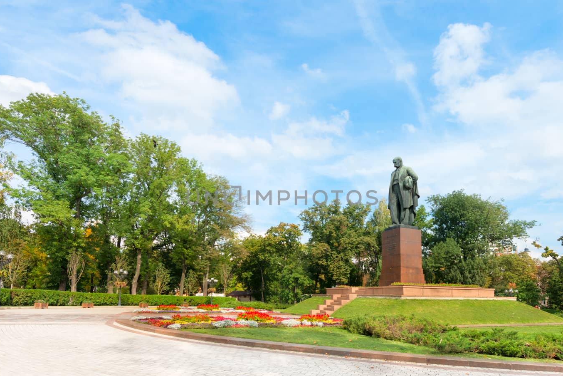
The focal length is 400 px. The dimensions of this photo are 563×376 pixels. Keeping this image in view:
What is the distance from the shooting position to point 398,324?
41.8 feet

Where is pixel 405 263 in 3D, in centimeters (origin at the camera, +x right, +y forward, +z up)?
(686, 2200, -423)

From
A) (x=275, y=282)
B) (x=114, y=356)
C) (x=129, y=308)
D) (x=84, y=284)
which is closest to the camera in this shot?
(x=114, y=356)

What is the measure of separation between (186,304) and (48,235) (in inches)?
523

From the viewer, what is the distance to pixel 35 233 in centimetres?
3588

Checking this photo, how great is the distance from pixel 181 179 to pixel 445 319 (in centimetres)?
2959

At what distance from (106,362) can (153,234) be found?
34195 millimetres

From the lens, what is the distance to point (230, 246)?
43.3 meters

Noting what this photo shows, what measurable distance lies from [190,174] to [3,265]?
18584mm

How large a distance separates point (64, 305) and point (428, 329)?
28.0m

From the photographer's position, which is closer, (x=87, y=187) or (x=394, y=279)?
(x=394, y=279)

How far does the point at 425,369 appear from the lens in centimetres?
838

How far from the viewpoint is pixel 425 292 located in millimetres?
20788

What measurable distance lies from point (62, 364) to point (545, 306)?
52.9m

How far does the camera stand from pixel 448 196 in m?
45.7

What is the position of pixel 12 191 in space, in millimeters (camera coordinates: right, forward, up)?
(-21498, 31751, -271)

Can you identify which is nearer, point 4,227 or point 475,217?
point 4,227

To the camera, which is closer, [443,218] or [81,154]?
[81,154]

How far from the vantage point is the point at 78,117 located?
3462cm

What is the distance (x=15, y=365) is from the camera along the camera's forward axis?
7.51 m

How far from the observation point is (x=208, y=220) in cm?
4311

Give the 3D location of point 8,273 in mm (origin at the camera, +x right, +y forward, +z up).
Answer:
(-21090, 30550, -6621)

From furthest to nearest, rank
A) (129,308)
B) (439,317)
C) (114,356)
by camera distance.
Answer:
(129,308) → (439,317) → (114,356)
